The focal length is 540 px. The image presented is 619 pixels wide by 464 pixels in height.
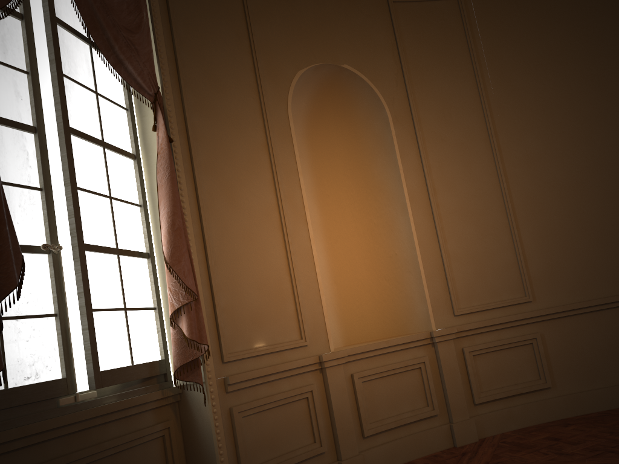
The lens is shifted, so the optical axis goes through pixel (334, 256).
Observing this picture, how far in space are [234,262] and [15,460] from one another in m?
1.59

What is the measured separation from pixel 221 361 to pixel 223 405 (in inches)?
9.8

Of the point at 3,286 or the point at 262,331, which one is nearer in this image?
the point at 3,286

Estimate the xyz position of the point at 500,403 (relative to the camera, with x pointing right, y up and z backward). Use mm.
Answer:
(1331, -1180, -4298)

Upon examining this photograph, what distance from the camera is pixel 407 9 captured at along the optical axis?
4723mm

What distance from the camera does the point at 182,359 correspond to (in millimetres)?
2995

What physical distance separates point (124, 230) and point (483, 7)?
12.3 ft

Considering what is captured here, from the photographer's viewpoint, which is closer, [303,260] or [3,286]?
[3,286]

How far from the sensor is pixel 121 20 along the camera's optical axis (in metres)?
3.16

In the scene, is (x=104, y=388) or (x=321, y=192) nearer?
(x=104, y=388)

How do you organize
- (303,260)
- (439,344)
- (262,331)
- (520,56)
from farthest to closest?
(520,56), (439,344), (303,260), (262,331)

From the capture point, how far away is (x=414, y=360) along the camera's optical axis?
4101 mm

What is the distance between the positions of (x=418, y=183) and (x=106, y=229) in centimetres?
251

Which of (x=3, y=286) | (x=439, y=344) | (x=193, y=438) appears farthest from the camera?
(x=439, y=344)

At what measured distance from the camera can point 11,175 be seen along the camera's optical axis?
2533mm

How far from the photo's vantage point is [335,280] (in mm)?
4476

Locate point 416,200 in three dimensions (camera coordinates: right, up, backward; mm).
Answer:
(680, 465, -4416)

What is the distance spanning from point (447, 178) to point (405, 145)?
0.45 meters

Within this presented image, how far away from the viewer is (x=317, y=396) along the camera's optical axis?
3602mm

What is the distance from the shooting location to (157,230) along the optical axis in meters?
3.30

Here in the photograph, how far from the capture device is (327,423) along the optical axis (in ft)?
11.9

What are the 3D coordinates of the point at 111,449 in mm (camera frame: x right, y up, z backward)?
(-1113, -965, -2679)

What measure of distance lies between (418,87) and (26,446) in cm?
384
